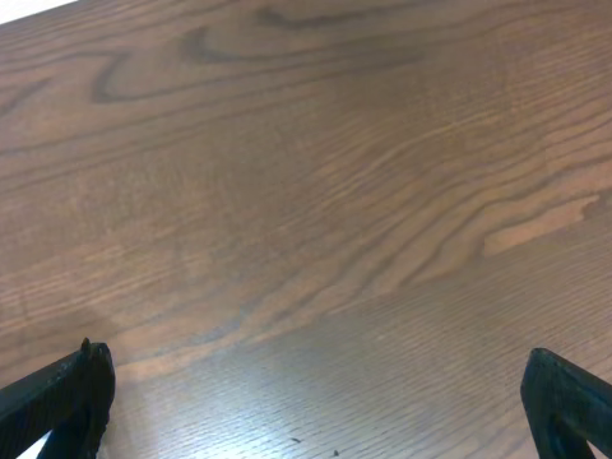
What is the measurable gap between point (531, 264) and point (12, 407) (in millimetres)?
386

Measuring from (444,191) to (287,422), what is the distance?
0.244m

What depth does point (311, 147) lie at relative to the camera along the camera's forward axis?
1.228 ft

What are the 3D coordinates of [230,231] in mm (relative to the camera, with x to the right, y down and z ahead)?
(-67, 2, 368)

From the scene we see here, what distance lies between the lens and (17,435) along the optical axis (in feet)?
0.224

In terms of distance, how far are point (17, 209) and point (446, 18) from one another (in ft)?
1.412

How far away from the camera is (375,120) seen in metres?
0.376

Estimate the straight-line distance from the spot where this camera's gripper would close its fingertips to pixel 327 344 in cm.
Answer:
27.1

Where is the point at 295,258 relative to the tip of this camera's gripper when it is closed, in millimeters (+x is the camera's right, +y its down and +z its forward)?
(-12, -9, 270)

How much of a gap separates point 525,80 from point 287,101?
224 mm

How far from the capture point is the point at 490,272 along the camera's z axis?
0.363m

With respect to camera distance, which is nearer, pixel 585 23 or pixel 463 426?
pixel 463 426

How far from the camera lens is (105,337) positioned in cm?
36.0

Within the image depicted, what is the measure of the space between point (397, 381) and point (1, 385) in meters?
0.338

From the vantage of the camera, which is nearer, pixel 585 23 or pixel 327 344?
pixel 327 344

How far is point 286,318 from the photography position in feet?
1.183

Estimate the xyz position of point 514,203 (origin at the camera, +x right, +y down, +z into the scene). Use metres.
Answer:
(0.189, -0.024, 0.368)

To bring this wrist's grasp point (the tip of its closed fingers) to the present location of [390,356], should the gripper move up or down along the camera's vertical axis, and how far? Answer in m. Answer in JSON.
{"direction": "down", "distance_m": 0.075}

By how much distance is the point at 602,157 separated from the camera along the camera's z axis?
1.220 ft

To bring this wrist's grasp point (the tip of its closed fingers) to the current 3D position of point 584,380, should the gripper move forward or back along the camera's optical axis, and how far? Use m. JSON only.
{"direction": "back", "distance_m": 0.021}

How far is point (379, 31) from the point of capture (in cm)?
38.4

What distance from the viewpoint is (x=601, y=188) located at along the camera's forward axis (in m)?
0.369

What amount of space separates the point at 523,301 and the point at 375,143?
0.193 metres

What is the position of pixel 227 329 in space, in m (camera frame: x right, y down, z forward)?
(-0.067, 0.087, 0.360)
